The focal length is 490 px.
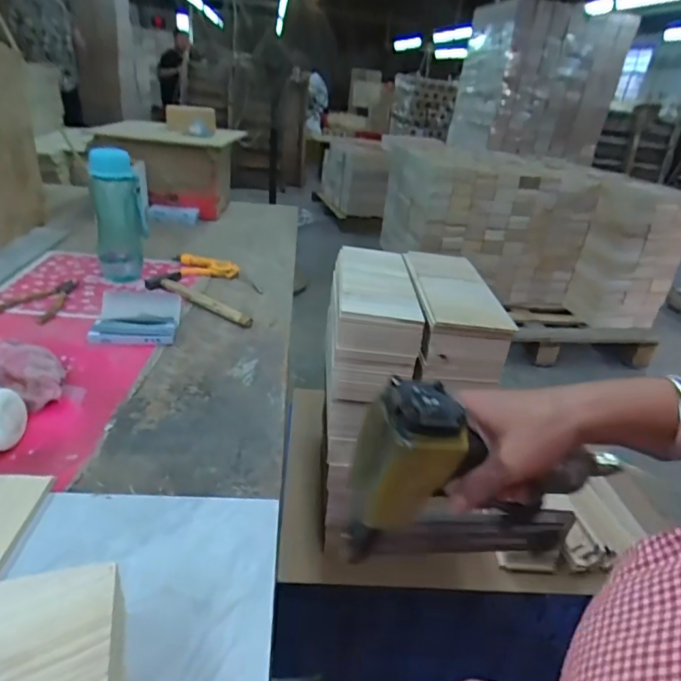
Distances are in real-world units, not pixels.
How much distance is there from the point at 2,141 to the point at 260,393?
77.8 centimetres

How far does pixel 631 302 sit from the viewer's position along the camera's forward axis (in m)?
2.22

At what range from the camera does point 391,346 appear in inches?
23.38

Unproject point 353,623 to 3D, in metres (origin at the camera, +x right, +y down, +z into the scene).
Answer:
(0.024, 0.517, 0.890)

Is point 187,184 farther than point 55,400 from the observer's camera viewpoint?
Yes

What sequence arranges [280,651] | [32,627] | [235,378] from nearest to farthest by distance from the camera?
[32,627] → [235,378] → [280,651]

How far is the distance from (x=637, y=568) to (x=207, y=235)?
120.7 cm

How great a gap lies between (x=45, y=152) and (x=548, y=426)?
217.3 cm

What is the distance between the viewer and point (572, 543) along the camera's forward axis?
0.78 metres

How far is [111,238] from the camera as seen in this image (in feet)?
3.07

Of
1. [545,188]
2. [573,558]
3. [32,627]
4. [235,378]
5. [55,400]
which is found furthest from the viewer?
[545,188]

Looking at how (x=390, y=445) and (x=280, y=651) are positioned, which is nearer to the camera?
(x=390, y=445)

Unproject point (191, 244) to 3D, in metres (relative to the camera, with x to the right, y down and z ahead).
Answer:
(-0.372, -0.240, 1.216)

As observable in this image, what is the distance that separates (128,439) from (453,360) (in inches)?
15.67

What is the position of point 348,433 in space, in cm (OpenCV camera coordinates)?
(1.0, 12.5, 65.4)

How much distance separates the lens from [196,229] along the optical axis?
50.40 inches

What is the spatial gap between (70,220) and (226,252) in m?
0.39

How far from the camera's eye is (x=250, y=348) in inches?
29.96

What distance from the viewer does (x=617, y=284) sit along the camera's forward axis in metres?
2.18

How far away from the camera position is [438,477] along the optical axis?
1.112 feet

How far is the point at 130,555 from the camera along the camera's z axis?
1.365ft

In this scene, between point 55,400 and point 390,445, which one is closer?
point 390,445

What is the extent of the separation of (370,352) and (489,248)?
197.5cm
